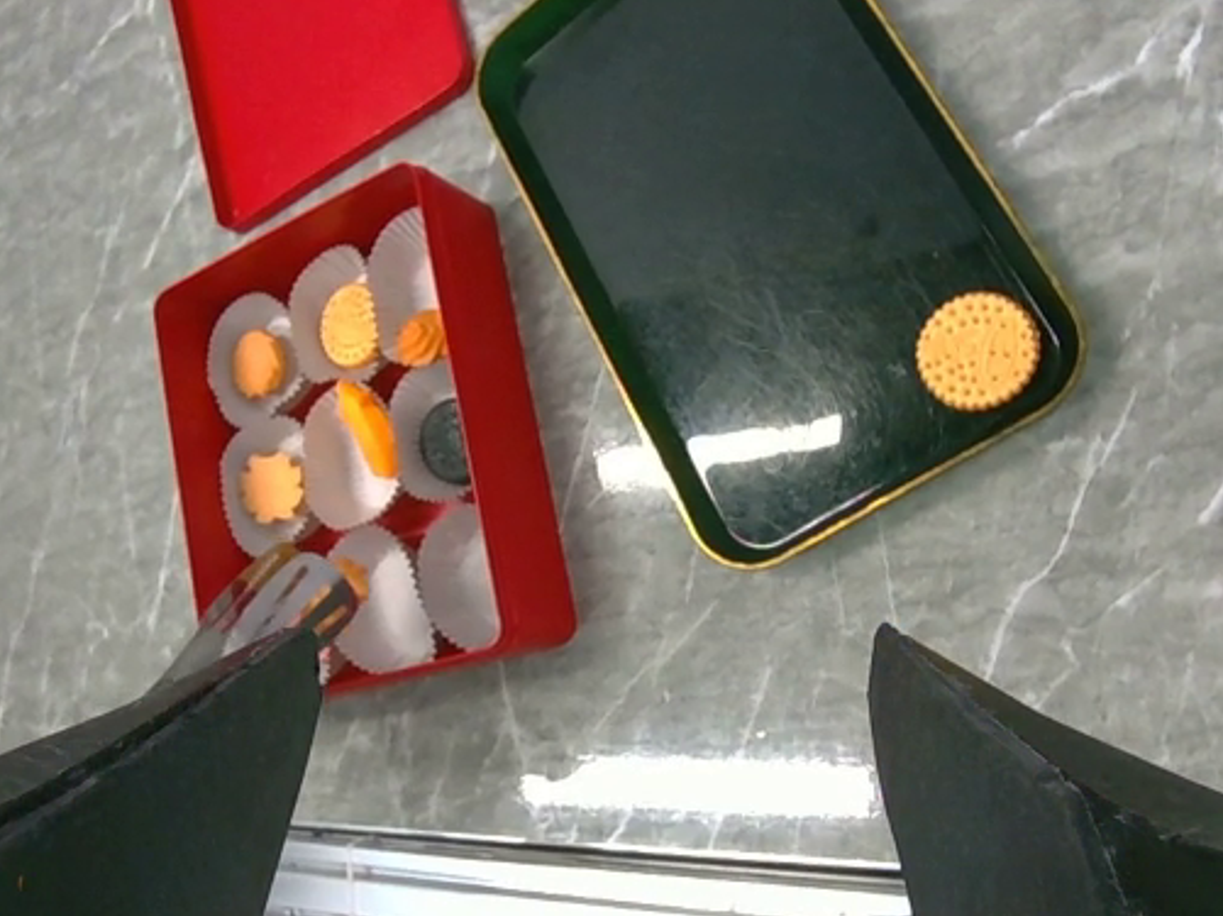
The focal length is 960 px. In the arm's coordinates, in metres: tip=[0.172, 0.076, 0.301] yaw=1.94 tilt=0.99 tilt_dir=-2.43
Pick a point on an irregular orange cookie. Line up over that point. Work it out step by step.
Irregular orange cookie: pixel (980, 345)
Going straight down, the gripper lands at: (930, 595)
Offset right in the picture: about 0.024 m
Offset up in the picture: about 0.102 m
Picture right, in the arm's axes = (cos(yaw), sin(yaw)) = (cos(1.94), sin(1.94)) = (-0.361, 0.933)
Picture up, in the arm's axes = (-sin(yaw), cos(yaw)) = (-0.933, -0.361)
Move = offset right * picture right + offset up * picture up = 0.024 * (-0.361, 0.933) + 0.102 * (-0.933, -0.361) = (-0.104, -0.014) m
New position = tip + move = (0.172, 0.076) + (-0.104, -0.014) = (0.068, 0.062) m
Length of the move = sqrt((-0.104)^2 + (-0.014)^2) = 0.105 m
Lined up to begin with (within 0.02 m)? 0.105 >= 0.02, so no
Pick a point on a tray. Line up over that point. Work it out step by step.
Tray: pixel (757, 196)
Going straight down, the gripper lands at: (930, 595)
Offset right in the picture: about -0.075 m
Offset up in the picture: about 0.186 m
Picture right, in the arm's axes = (cos(yaw), sin(yaw)) = (cos(1.94), sin(1.94)) = (-0.361, 0.933)
Picture up, in the arm's axes = (-sin(yaw), cos(yaw)) = (-0.933, -0.361)
Move = offset right * picture right + offset up * picture up = -0.075 * (-0.361, 0.933) + 0.186 * (-0.933, -0.361) = (-0.146, -0.137) m
New position = tip + move = (0.172, 0.076) + (-0.146, -0.137) = (0.026, -0.061) m
Length of the move = sqrt((-0.146)^2 + (-0.137)^2) = 0.200 m
Lined up to begin with (within 0.02 m)? 0.200 >= 0.02, so no
